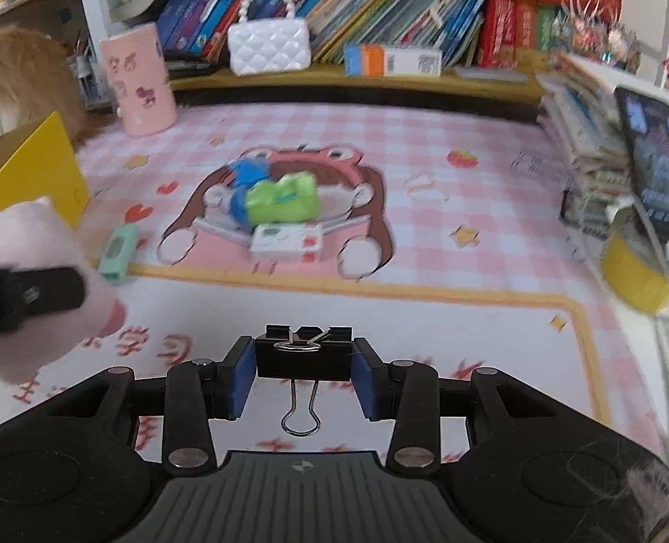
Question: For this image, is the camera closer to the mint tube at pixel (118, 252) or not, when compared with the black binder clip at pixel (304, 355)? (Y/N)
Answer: N

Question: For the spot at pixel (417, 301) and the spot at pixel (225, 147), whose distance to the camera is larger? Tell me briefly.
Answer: The spot at pixel (225, 147), I'd say.

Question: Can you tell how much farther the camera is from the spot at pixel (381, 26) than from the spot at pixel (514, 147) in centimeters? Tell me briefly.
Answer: Roughly 6.9cm.

